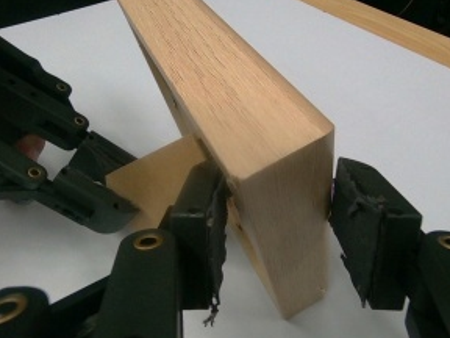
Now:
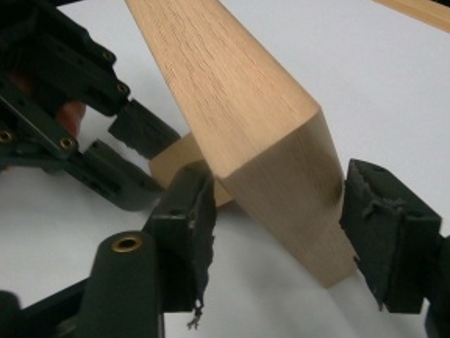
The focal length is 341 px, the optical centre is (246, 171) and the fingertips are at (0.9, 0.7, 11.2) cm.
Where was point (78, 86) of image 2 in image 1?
[33, 120]
